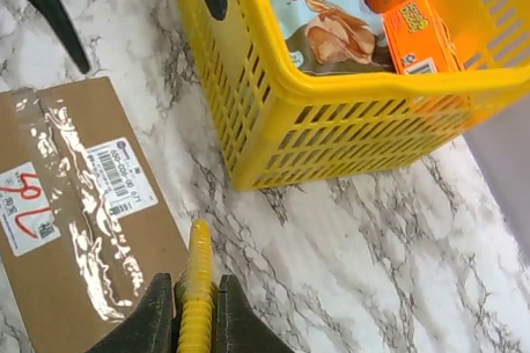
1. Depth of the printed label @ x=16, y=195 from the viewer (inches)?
Around 15.2 inches.
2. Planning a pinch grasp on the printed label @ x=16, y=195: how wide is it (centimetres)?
About 4.1 centimetres, judging by the image.
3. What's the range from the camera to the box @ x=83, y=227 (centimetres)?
It's 38.7 centimetres away.
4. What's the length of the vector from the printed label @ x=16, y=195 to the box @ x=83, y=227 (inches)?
Just about 2.5 inches.
